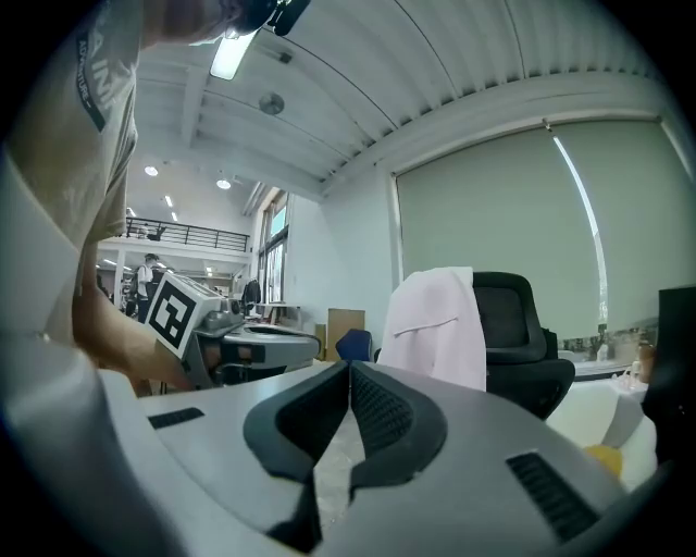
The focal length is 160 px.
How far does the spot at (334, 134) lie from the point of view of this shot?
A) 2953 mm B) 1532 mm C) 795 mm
B
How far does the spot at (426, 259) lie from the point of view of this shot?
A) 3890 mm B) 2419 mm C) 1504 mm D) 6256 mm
C
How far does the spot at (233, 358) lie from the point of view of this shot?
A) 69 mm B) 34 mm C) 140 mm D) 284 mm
C
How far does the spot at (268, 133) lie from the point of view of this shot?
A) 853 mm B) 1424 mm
B
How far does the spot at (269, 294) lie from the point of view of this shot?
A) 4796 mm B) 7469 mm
A
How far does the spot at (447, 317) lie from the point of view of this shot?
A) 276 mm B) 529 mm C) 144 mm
A
